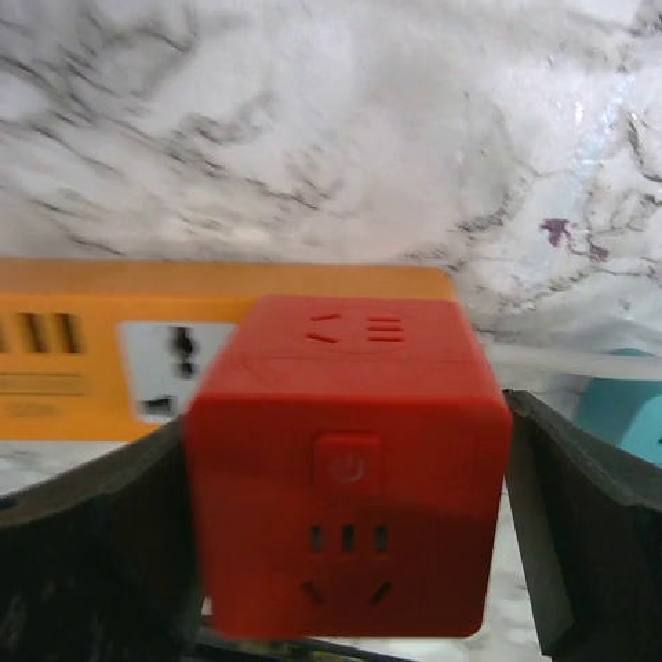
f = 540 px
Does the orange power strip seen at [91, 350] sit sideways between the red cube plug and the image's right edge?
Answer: no
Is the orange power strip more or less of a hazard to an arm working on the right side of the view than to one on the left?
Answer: less
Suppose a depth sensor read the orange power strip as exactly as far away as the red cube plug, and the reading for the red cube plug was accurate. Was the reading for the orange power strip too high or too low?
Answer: too low
